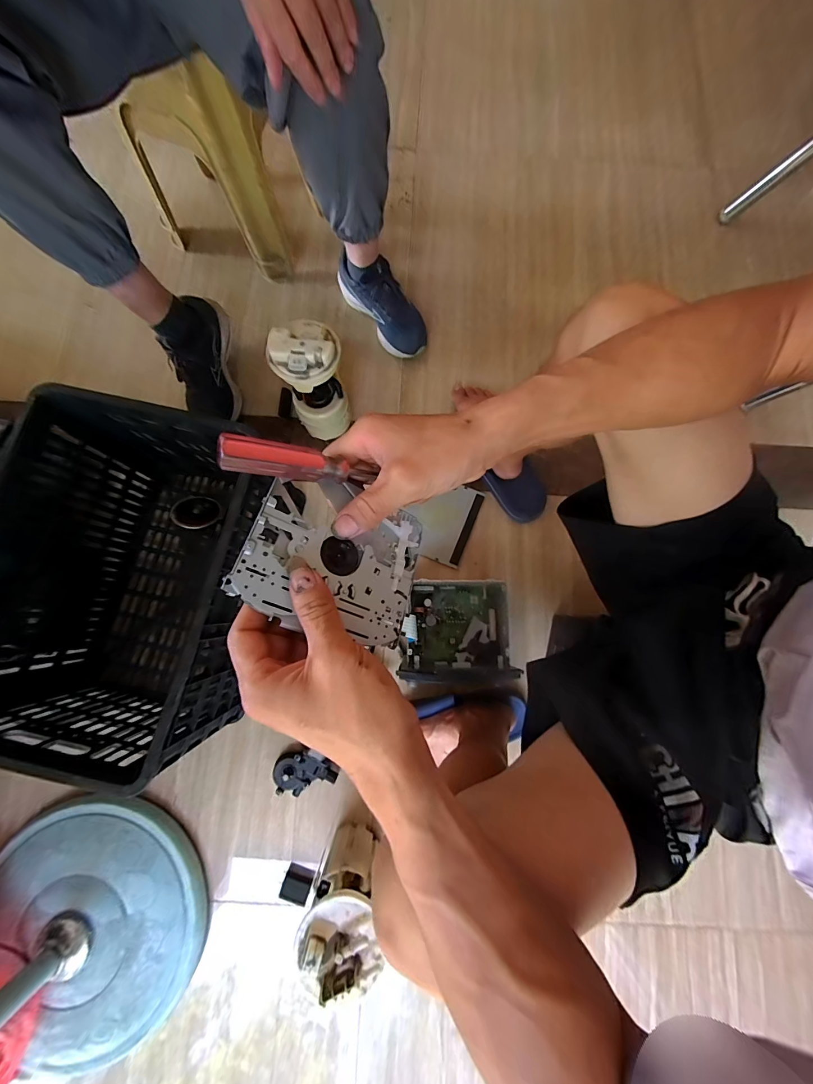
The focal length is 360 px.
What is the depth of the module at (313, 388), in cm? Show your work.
Opposite edges: (296, 320), (326, 442)
True size ≈ 24.3 cm
Size in pixels = √((326 − 296)² + (442 − 320)²) = 126 px
Depth = focal length × true size ÷ size in pixels = 360 × 24.3 ÷ 126 = 69.4 cm
